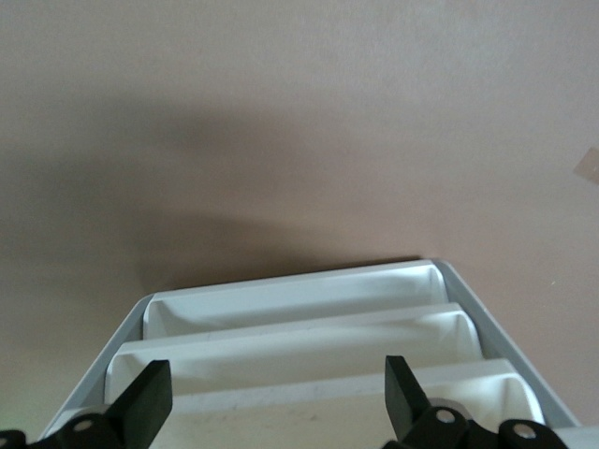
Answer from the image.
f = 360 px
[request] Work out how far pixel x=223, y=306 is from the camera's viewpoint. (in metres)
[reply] 0.316
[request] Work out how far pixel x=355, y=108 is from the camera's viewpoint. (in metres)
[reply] 0.278
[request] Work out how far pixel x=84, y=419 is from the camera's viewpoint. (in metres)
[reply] 0.105
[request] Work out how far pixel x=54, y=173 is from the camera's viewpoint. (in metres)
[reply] 0.291
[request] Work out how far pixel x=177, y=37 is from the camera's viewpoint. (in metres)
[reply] 0.255
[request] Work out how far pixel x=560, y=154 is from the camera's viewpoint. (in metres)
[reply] 0.296
